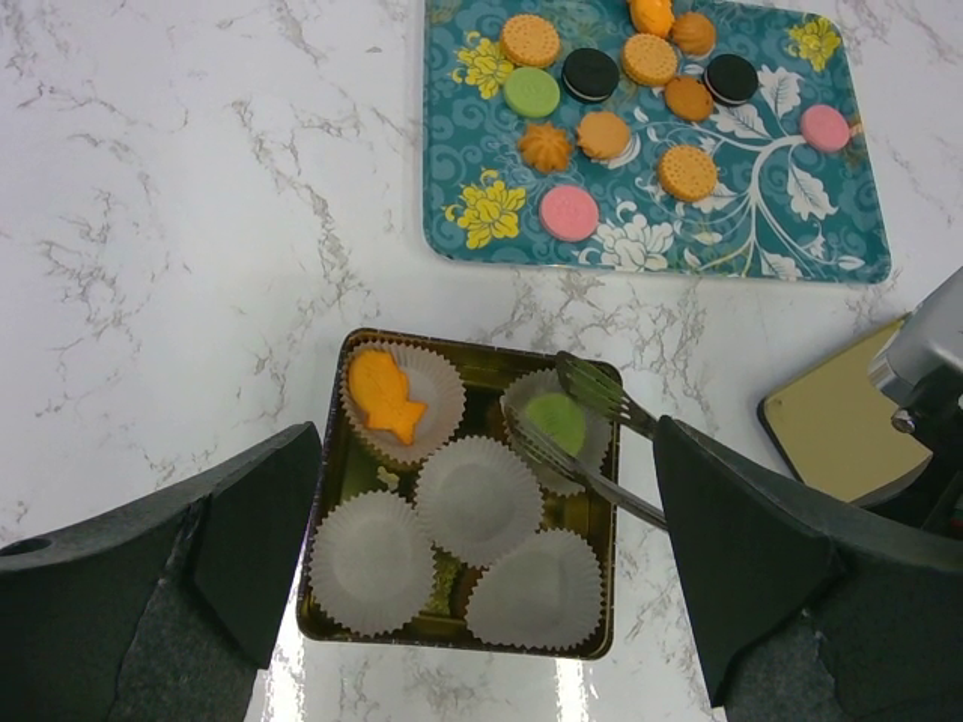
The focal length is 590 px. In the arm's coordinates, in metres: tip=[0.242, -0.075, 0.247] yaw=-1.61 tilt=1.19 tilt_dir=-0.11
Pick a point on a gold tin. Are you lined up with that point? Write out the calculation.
Gold tin: pixel (489, 369)
Spot straight below the gripper: (428, 499)
Gap right in the picture ≈ 0.037 m
Gap up in the picture ≈ 0.081 m
Picture right, in the arm's axes = (cos(yaw), sin(yaw)) = (cos(-1.61), sin(-1.61)) = (-0.039, -0.999)
Picture up, in the arm's axes = (-sin(yaw), cos(yaw)) = (0.999, -0.039)
Move = gap right × picture right + gap up × picture up = 0.037 × (-0.039, -0.999) + 0.081 × (0.999, -0.039) = (0.079, -0.040) m
New position = tip + move = (0.242, -0.075) + (0.079, -0.040) = (0.321, -0.115) m
Distance to move = √(0.079² + (-0.040)²) = 0.089 m
Lined up (within 0.02 m)? 0.089 ≥ 0.02, so no
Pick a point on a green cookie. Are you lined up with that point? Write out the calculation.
Green cookie: pixel (557, 414)
Spot straight below the gripper: (428, 499)
Gap right in the picture ≈ 0.084 m
Gap up in the picture ≈ 0.056 m
Picture right, in the arm's axes = (cos(yaw), sin(yaw)) = (cos(-1.61), sin(-1.61)) = (-0.039, -0.999)
Picture up, in the arm's axes = (-sin(yaw), cos(yaw)) = (0.999, -0.039)
Move = gap right × picture right + gap up × picture up = 0.084 × (-0.039, -0.999) + 0.056 × (0.999, -0.039) = (0.053, -0.086) m
New position = tip + move = (0.242, -0.075) + (0.053, -0.086) = (0.295, -0.161) m
Distance to move = √(0.053² + (-0.086)²) = 0.101 m
Lined up (within 0.02 m)? 0.101 ≥ 0.02, so no
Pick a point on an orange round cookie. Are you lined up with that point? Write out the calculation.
Orange round cookie: pixel (530, 38)
Spot straight below the gripper: (428, 499)
Gap right in the picture ≈ 0.072 m
Gap up in the picture ≈ 0.359 m
Picture right, in the arm's axes = (cos(yaw), sin(yaw)) = (cos(-1.61), sin(-1.61)) = (-0.039, -0.999)
Picture up, in the arm's axes = (-sin(yaw), cos(yaw)) = (0.999, -0.039)
Move = gap right × picture right + gap up × picture up = 0.072 × (-0.039, -0.999) + 0.359 × (0.999, -0.039) = (0.356, -0.086) m
New position = tip + move = (0.242, -0.075) + (0.356, -0.086) = (0.598, -0.161) m
Distance to move = √(0.356² + (-0.086)²) = 0.366 m
Lined up (within 0.02 m)? 0.366 ≥ 0.02, so no
